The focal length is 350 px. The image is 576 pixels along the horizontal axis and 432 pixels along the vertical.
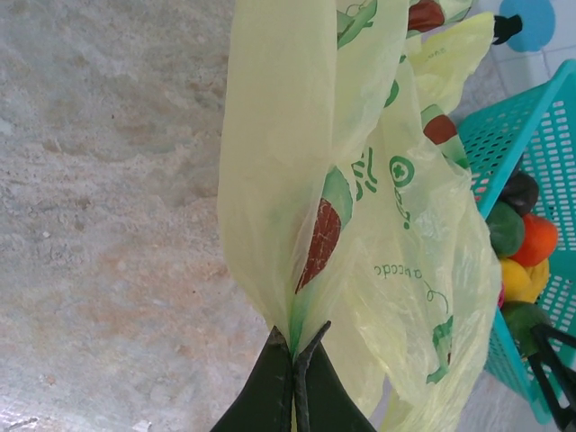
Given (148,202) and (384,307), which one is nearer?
(384,307)

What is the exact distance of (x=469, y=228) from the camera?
0.180m

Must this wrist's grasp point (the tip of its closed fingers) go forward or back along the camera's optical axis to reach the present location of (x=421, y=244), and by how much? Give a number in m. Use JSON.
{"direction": "forward", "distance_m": 0.074}

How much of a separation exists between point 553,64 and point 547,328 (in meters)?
0.343

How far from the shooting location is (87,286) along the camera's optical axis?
20.9 centimetres

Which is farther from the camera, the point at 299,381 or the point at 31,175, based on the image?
the point at 31,175

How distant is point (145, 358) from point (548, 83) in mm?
412

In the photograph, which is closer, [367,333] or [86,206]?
[367,333]

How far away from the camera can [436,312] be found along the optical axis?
173mm

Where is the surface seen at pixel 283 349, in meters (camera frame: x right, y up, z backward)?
(-0.001, -0.028, -0.075)

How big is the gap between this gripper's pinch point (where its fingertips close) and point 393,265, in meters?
0.086

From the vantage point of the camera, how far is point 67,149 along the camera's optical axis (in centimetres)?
19.6

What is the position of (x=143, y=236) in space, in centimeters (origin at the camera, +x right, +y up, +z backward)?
(-9.2, -1.2, -22.5)

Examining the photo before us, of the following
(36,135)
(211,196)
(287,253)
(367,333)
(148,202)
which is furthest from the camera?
(211,196)

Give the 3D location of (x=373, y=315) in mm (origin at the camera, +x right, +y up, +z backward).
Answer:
(39, -44, -160)

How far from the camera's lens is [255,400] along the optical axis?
0.190 feet

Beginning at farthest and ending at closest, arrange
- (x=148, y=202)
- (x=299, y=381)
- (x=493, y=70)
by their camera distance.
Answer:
(x=493, y=70), (x=148, y=202), (x=299, y=381)

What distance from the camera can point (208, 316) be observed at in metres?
0.258

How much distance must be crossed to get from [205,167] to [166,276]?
0.258 feet

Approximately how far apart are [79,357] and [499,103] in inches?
17.53

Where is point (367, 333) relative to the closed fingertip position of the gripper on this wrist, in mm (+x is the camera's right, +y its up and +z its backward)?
(35, -19, -63)

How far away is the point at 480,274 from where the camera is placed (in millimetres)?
187

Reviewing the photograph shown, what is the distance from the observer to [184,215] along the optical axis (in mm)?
240

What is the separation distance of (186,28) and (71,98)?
0.278 ft

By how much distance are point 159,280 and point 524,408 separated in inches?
30.16

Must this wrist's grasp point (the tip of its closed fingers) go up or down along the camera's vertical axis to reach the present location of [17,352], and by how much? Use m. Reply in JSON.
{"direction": "down", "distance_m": 0.041}

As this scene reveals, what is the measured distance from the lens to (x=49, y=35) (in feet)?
0.607
